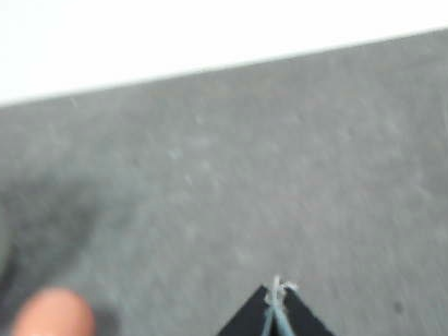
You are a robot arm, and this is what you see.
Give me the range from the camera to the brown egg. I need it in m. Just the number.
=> 0.282
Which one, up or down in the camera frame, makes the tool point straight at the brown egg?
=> down
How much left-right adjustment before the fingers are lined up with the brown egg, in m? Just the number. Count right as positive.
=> -0.127
